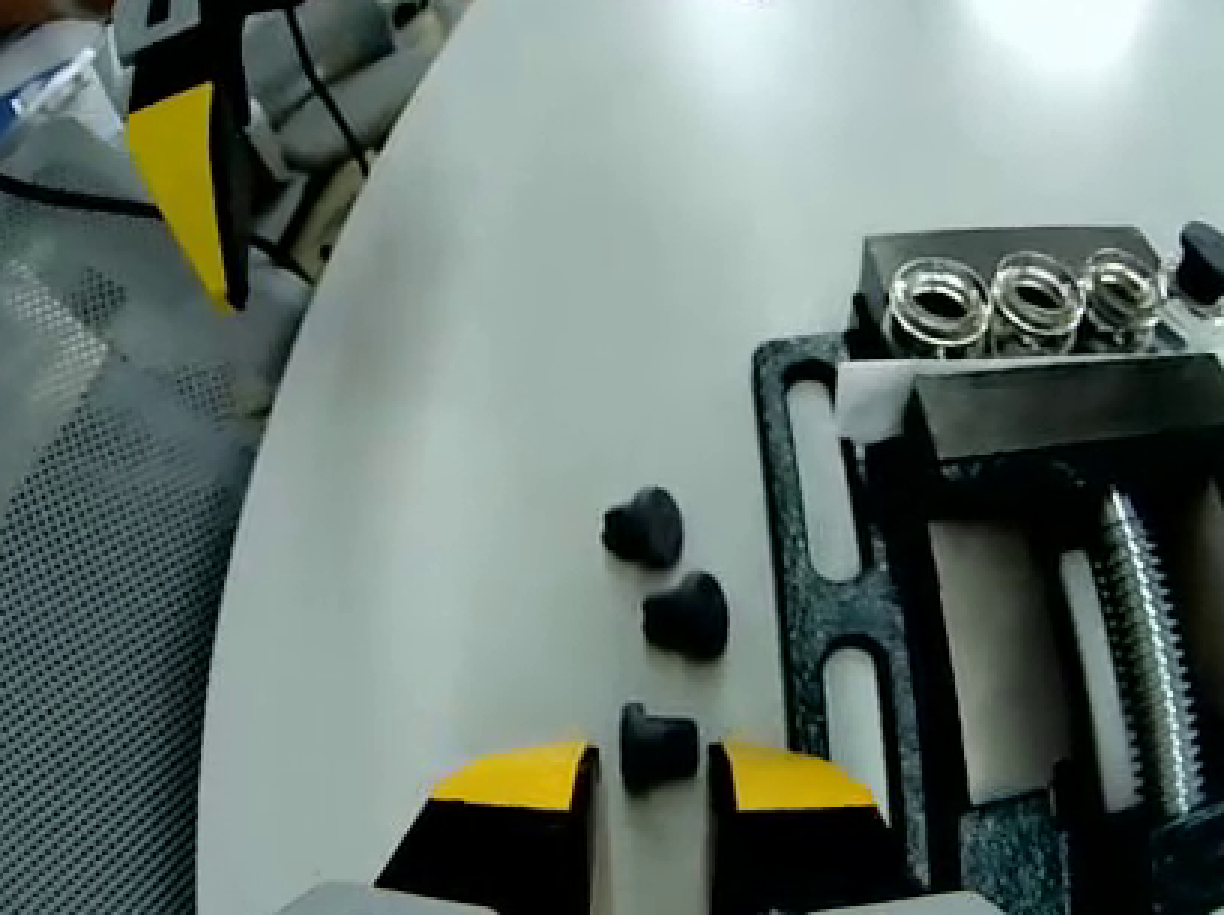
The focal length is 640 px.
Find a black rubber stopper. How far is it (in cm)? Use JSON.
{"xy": [683, 623], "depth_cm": 12.8}
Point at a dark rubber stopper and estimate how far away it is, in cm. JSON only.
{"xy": [656, 743], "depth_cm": 11.5}
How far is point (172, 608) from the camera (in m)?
0.180
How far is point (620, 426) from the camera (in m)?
0.170
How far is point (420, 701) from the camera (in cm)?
14.1
